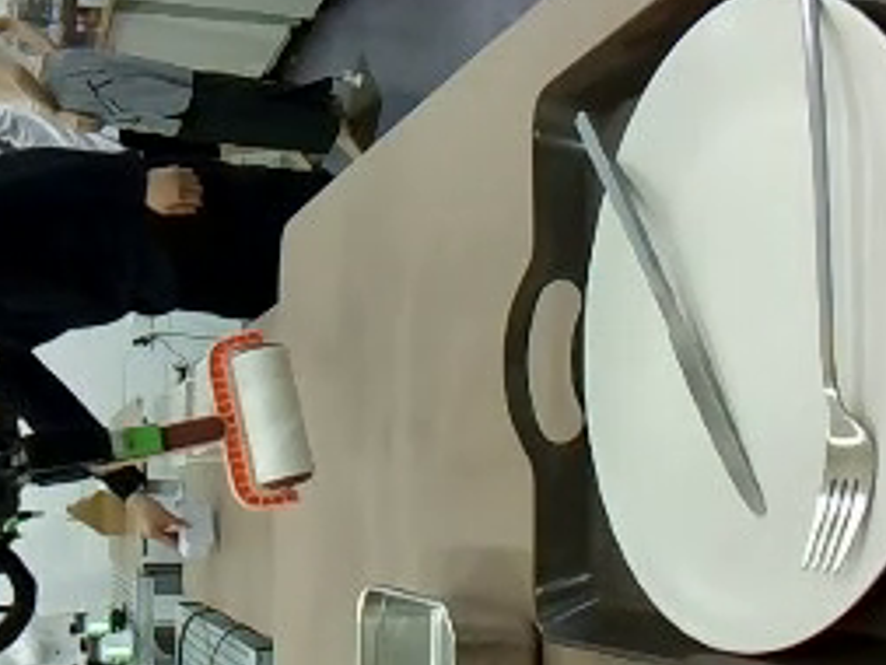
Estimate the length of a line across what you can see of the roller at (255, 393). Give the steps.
Actual span ≈ 13.0 cm
Endpoints: (244, 333), (276, 501)
Span in the image = √((276 − 244)² + (501 − 333)²) = 171 px
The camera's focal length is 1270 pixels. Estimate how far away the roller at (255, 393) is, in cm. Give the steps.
Depth = focal length × actual span ÷ span in the image = 1270 × 13.0 ÷ 171 = 96.5 cm
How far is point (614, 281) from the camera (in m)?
0.590
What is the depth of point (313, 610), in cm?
118.2
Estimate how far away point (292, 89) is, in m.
3.969
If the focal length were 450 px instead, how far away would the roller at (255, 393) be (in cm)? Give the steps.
Depth = focal length × actual span ÷ span in the image = 450 × 13.0 ÷ 171 = 34.2 cm
